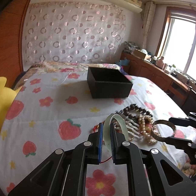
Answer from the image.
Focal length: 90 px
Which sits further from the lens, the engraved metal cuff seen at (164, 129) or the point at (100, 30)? the point at (100, 30)
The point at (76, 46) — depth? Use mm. 1776 millimetres
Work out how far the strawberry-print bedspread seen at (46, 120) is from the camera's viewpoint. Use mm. 186 millimetres
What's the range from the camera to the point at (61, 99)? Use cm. 25.1 centimetres
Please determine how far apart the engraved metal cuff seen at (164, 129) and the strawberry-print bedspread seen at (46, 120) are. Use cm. 31.7 centimetres
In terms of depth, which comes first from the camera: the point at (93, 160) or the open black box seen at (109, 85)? the point at (93, 160)
